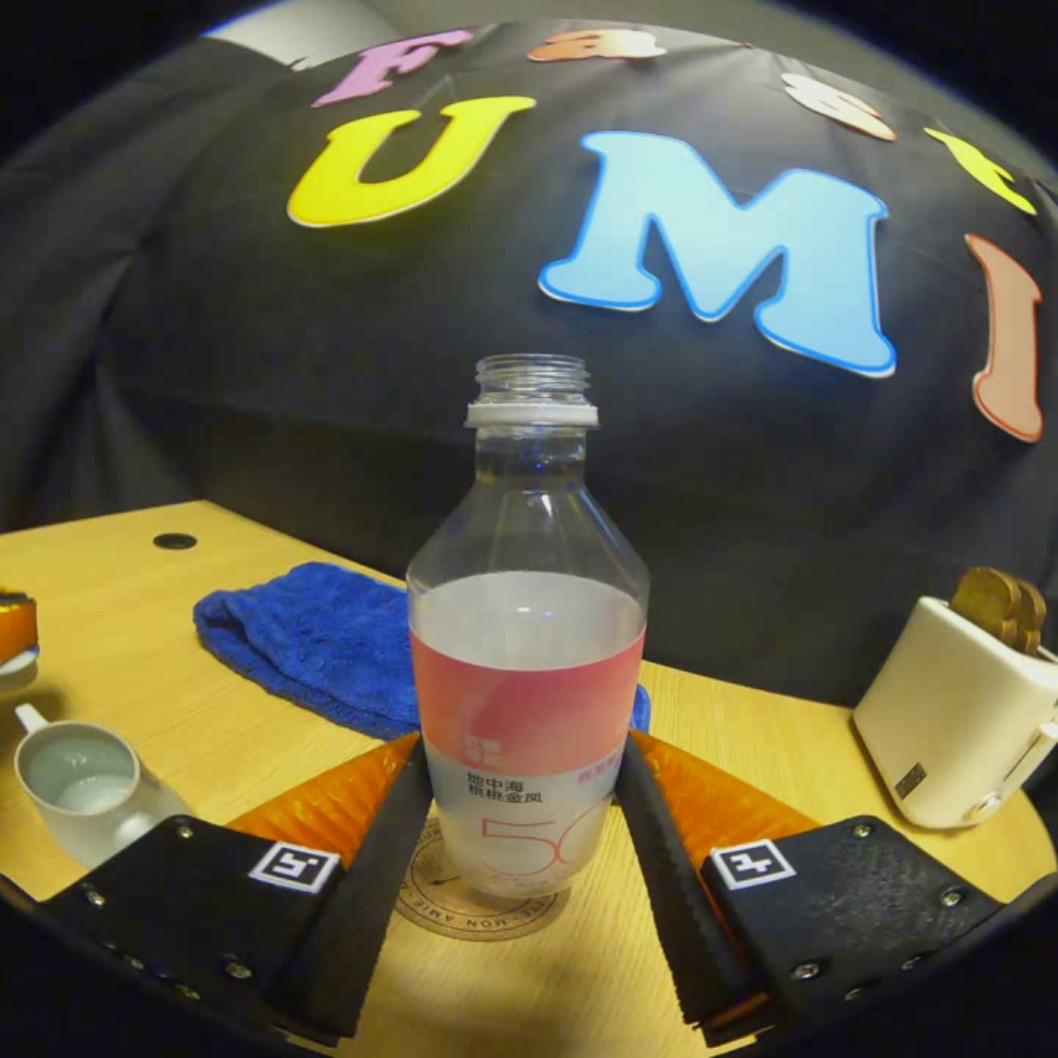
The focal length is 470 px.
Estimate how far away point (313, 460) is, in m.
0.531
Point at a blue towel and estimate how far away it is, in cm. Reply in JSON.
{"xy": [312, 634], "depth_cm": 32.2}
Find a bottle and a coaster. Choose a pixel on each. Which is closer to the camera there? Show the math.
Bottle: at (526, 575), depth ≈ 9.4 cm
Coaster: at (441, 894), depth ≈ 15.0 cm
Compare the depths: 9.4 < 15.0
Closer to the camera: bottle
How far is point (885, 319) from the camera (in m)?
0.302
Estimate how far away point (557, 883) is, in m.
0.121
